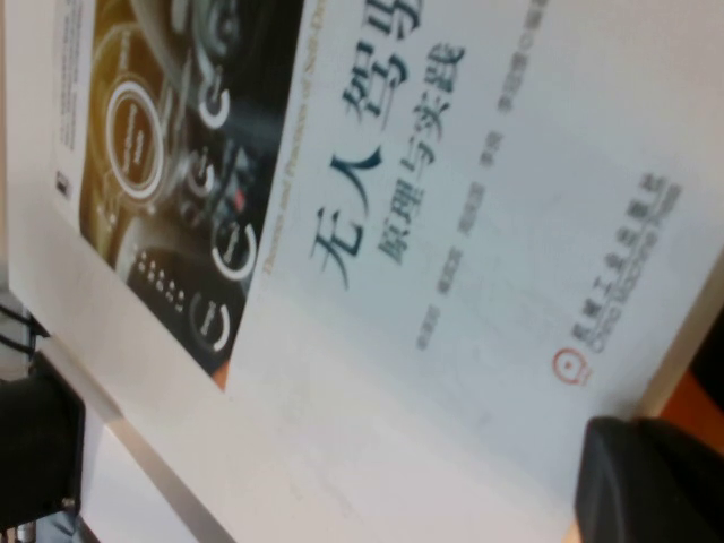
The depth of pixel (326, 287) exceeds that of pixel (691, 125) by 69 mm.
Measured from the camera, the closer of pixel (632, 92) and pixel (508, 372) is pixel (632, 92).
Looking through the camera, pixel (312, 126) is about 173 mm away.
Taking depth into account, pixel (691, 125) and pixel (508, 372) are 59 mm apart.
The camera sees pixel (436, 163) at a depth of 147 mm.
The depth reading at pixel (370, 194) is 162 mm.
